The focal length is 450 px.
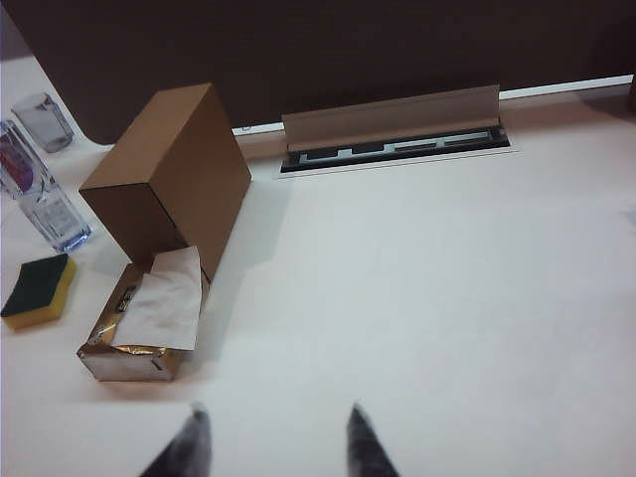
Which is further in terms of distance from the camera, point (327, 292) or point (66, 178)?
point (66, 178)

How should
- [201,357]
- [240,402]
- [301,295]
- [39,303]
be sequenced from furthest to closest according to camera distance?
[39,303] → [301,295] → [201,357] → [240,402]

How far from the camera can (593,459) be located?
37.6cm

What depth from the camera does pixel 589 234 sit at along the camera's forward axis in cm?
55.2

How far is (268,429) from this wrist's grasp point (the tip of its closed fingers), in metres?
0.39

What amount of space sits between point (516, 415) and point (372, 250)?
0.26m

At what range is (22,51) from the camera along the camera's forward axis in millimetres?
1454

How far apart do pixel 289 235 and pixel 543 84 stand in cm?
50.5

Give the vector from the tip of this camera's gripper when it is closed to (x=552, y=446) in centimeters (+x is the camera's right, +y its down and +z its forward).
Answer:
(20.5, 14.3, 29.4)

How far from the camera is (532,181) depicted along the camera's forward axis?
25.22 inches

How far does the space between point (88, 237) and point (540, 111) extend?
0.78 metres

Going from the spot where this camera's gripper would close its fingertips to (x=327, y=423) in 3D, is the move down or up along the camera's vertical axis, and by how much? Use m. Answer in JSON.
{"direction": "down", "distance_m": 0.145}

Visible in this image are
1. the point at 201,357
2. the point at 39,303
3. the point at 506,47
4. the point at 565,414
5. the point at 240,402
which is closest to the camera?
the point at 565,414

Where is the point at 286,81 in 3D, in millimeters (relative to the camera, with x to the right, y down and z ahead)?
(-65, -274, 799)

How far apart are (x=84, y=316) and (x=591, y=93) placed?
86.7cm

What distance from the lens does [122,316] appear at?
51.2cm

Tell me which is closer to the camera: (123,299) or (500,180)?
(123,299)

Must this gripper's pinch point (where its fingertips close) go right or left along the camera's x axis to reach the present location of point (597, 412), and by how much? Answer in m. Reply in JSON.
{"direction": "right", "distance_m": 0.252}

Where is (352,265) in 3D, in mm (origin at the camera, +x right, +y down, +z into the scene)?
(37, 38, 588)

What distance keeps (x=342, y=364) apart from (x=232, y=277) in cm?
21.0

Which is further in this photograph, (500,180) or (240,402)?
(500,180)

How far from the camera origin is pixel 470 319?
49.6cm

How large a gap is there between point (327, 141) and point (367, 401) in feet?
1.65

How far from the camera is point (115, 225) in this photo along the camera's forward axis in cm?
54.9

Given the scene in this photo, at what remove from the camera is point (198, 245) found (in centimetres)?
58.5

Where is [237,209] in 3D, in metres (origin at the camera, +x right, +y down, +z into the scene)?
(-0.136, -0.044, 0.706)

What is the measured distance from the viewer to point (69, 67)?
81.2cm
